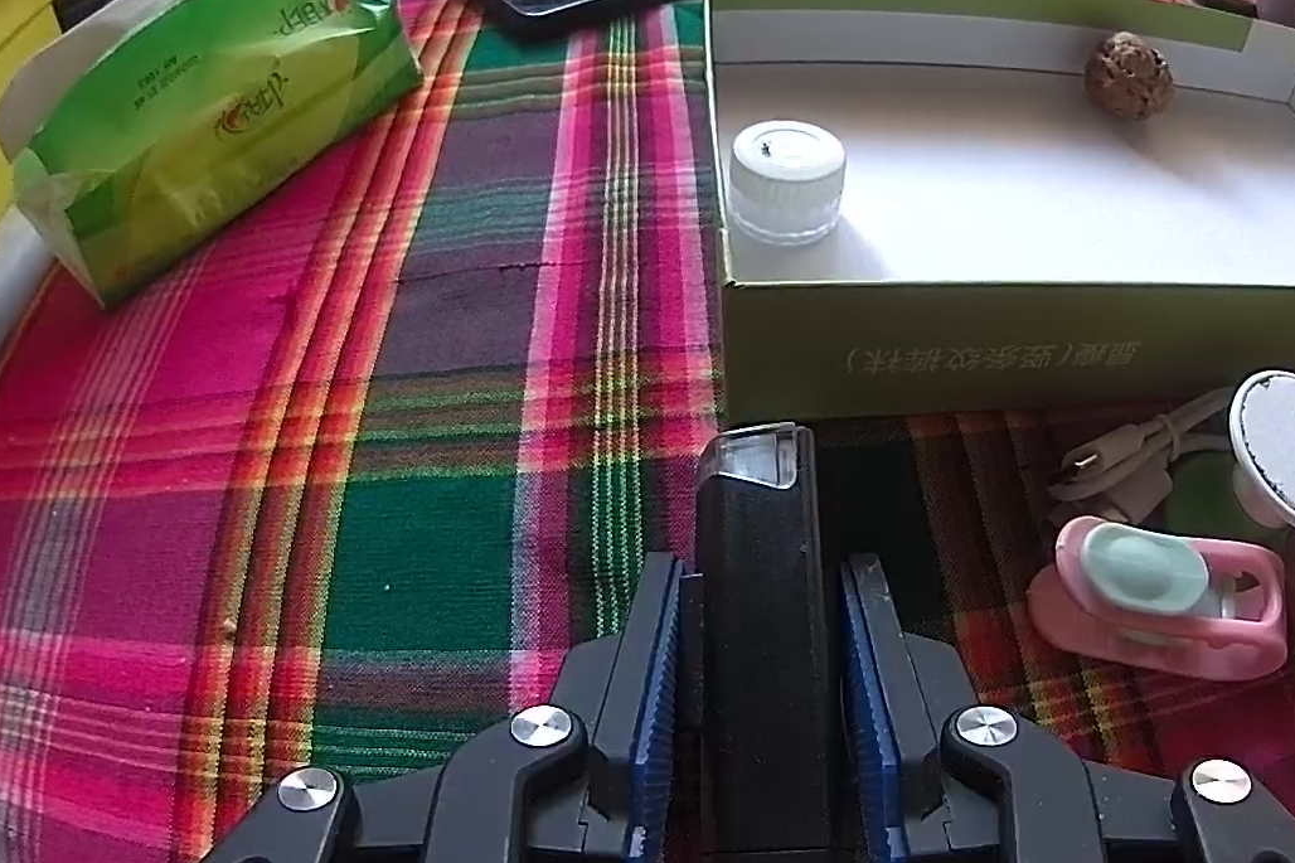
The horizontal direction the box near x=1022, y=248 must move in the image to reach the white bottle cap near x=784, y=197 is left.
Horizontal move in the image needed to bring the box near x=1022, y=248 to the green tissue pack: left.
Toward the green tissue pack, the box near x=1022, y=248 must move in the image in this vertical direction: up.
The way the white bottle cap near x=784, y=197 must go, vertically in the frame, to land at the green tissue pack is up.
